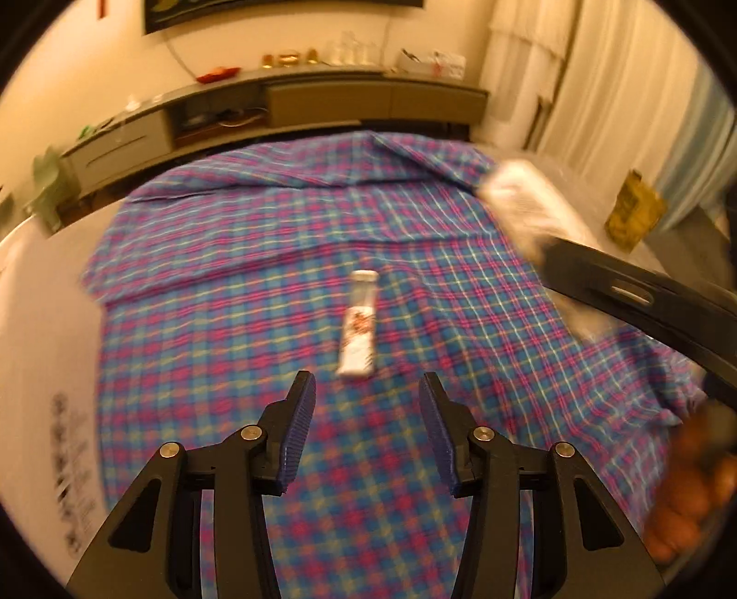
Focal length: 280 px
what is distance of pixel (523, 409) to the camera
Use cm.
16.6 centimetres
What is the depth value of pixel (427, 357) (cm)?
18.6 centimetres
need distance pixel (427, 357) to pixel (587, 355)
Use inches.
6.1 inches
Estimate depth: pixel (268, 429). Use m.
0.079 metres
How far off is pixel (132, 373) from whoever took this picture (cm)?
15.7 centimetres
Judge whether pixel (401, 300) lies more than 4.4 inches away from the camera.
Yes
